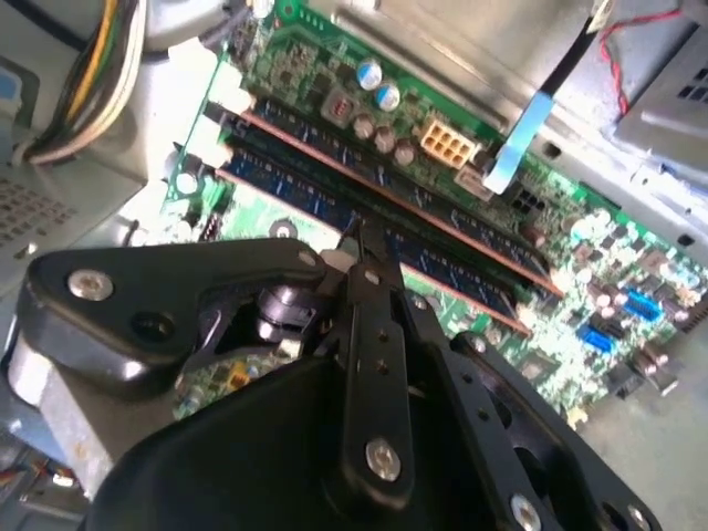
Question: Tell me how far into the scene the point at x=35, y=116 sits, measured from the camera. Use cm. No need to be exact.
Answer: 17

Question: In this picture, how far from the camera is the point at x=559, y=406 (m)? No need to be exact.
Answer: 0.24

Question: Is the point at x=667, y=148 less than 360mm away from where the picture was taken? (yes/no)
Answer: Yes

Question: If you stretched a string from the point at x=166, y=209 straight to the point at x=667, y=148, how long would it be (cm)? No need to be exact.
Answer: 19

